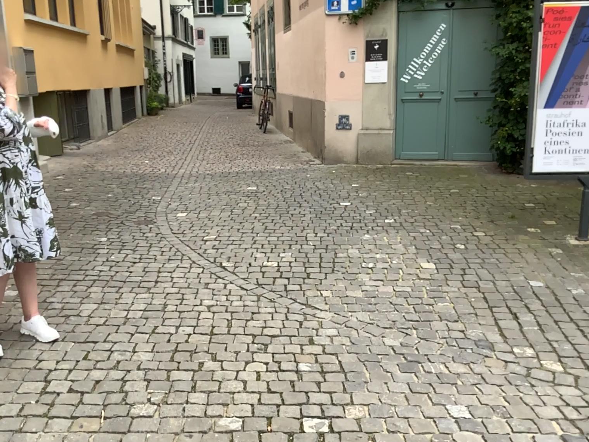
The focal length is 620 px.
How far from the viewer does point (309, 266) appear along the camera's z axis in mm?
4655

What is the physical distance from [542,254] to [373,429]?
2921 millimetres

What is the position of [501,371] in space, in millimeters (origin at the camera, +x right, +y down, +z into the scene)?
(1027, 748, 3093)

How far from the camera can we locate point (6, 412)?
2.55 m

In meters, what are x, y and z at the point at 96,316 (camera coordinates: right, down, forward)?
(-1.17, 0.56, 3.61)

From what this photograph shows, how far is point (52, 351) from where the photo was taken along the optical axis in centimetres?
314

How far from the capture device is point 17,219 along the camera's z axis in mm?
2944

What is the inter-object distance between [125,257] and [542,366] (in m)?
3.03

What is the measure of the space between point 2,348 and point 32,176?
0.90m

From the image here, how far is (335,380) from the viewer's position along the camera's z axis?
9.69 ft

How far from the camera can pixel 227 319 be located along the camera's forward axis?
12.0 ft

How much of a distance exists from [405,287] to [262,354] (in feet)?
4.59

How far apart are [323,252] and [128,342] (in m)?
2.10

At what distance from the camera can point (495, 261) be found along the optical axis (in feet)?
15.6

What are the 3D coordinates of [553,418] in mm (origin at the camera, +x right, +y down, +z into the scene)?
(1124, 855, 2705)

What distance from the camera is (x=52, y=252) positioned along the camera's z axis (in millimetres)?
3150

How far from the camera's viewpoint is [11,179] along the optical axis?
292cm
